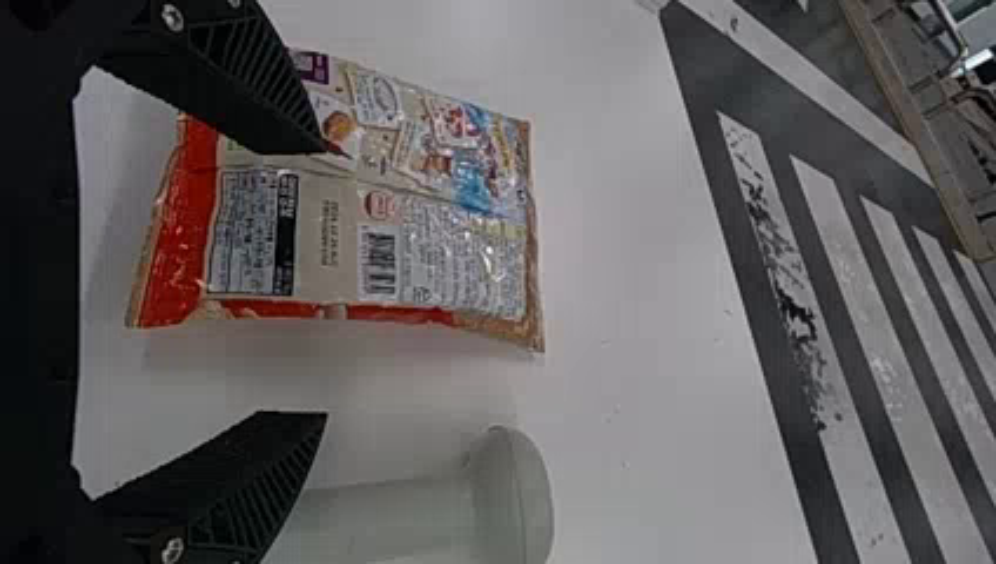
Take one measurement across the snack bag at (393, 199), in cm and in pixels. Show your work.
True span ≈ 20.7 cm
Endpoints: (165, 186), (533, 207)
Apparent span = sqrt((533 - 165)^2 + (207 - 186)^2) = 369 px
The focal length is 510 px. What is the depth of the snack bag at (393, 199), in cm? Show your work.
Distance from the camera = focal length * true span / apparent span = 510 * 20.7 / 369 = 28.6 cm
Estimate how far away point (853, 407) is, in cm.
224.7
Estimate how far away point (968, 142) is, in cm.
720.2
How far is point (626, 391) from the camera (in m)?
0.380
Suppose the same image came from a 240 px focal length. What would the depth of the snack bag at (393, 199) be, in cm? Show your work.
Distance from the camera = focal length * true span / apparent span = 240 * 20.7 / 369 = 13.5 cm
